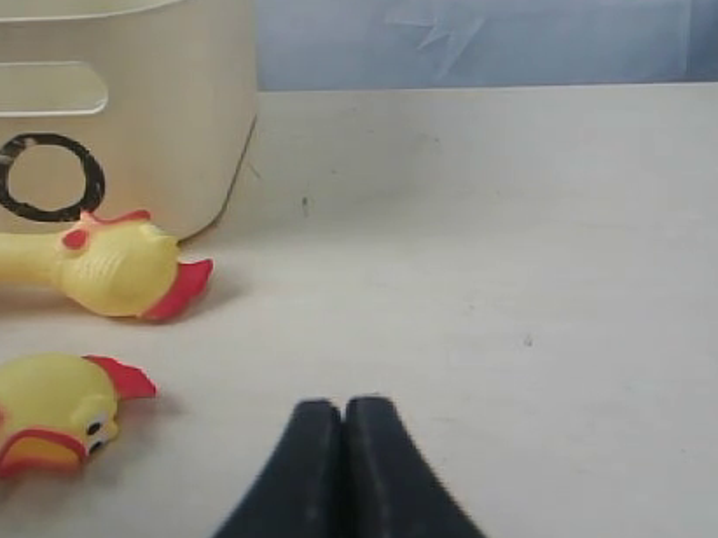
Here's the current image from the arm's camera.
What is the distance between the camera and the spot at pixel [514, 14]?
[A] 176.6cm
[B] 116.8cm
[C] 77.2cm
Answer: [C] 77.2cm
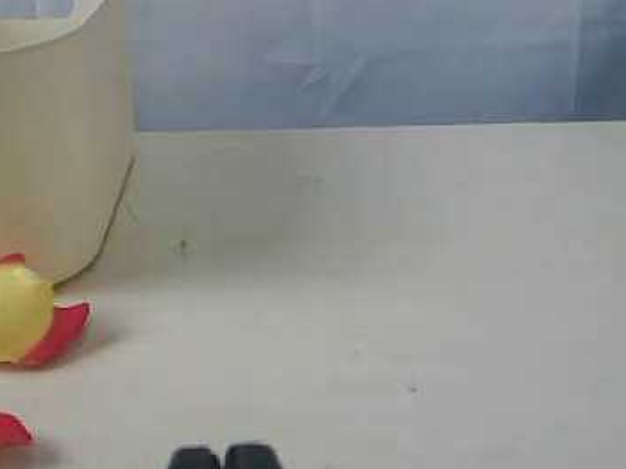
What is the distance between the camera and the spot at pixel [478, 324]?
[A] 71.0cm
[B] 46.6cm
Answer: [B] 46.6cm
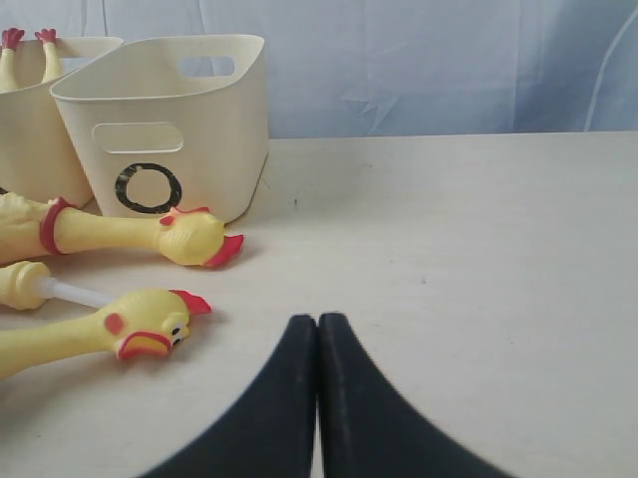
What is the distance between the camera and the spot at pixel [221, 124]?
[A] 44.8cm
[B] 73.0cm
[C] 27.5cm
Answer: [A] 44.8cm
